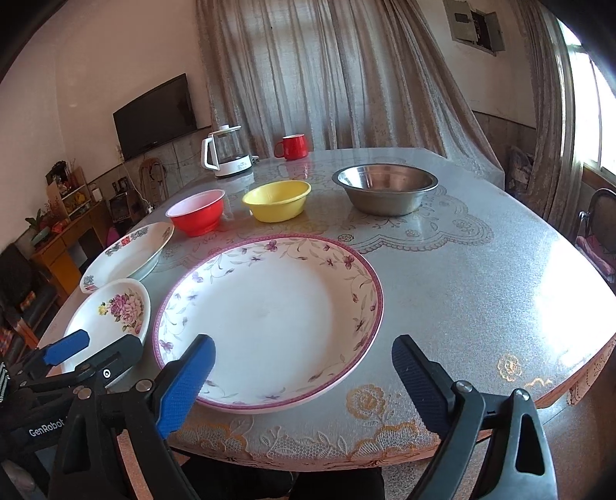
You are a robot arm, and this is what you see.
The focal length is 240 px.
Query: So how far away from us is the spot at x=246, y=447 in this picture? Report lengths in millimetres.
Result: roughly 120 millimetres
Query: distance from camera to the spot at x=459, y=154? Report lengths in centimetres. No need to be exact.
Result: roughly 139 centimetres
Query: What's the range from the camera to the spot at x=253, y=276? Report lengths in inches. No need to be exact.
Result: roughly 10 inches
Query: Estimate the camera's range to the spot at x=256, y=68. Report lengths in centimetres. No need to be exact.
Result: roughly 135 centimetres
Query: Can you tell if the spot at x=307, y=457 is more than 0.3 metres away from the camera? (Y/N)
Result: N
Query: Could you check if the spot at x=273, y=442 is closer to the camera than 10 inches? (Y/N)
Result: Y
